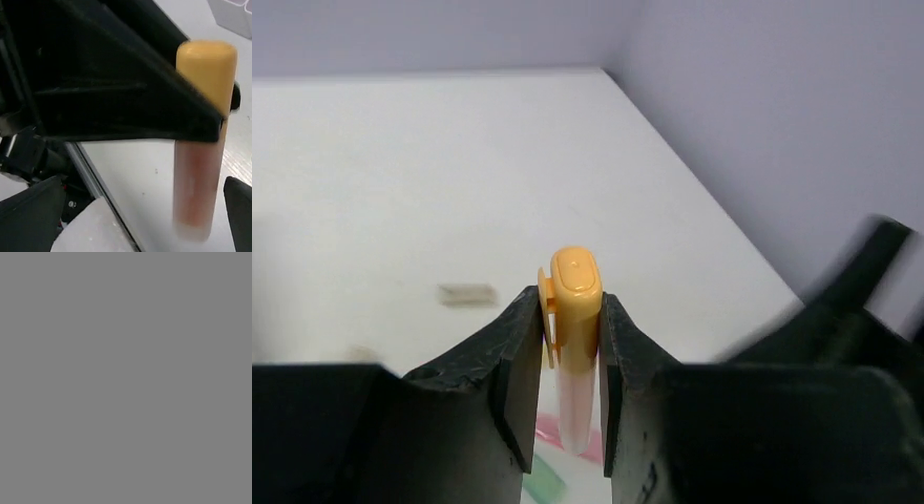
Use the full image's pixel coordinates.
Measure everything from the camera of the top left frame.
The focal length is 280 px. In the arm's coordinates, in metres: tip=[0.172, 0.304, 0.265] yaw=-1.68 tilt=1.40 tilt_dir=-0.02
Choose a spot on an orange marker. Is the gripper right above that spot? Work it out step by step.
Orange marker: pixel (195, 172)
Spot straight below the gripper: (245, 251)
Gap right in the image ≈ 0.031 m, ignoring height (the point only appears left of the landing spot because of the viewpoint)
Gap up in the image ≈ -0.003 m
Image right, in the arm's axes = (cos(yaw), sin(yaw)) = (cos(-1.68), sin(-1.68)) = (-0.109, -0.994)
Image up, in the arm's axes = (-sin(yaw), cos(yaw)) = (0.994, -0.109)
Move = gap right × image right + gap up × image up = 0.031 × (-0.109, -0.994) + (-0.003) × (0.994, -0.109) = (-0.006, -0.030) m
New position = tip + move = (0.172, 0.304) + (-0.006, -0.030) = (0.166, 0.274) m
Distance to move = √((-0.006)² + (-0.030)²) = 0.031 m
Lined up (within 0.02 m)? 0.031 ≥ 0.02, so no
